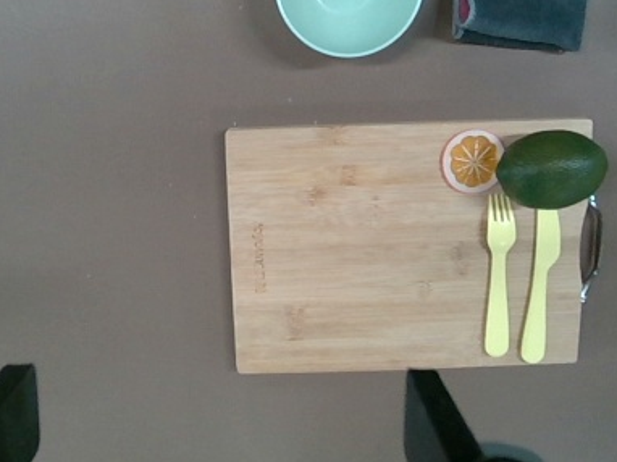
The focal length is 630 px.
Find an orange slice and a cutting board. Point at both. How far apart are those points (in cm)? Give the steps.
Orange slice: pixel (470, 154), depth ≈ 55.7 cm
Cutting board: pixel (359, 254), depth ≈ 58.1 cm
Difference in the image plane ≈ 13.4 cm
Depth difference = 58.1 - 55.7 = 2.4 cm
Straight-line distance = √(difference in the image plane² + depth difference²) = √(13.4² + 2.4²) = 13.6 cm
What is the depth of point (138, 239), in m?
0.60
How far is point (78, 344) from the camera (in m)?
0.61
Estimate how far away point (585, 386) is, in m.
0.61
